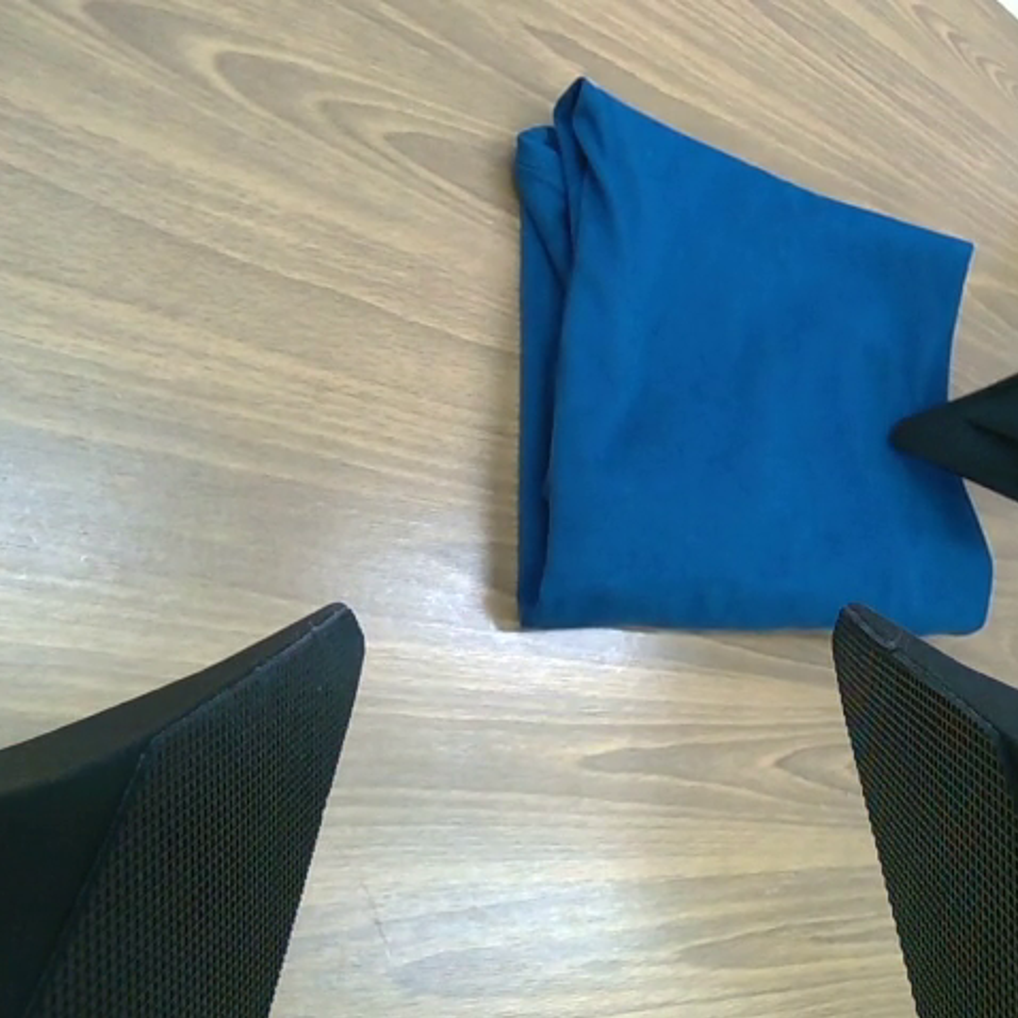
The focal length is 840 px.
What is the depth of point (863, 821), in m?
0.385
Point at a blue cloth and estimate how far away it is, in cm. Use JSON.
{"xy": [733, 331], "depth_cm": 36.0}
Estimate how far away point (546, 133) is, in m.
0.318
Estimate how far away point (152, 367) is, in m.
0.245
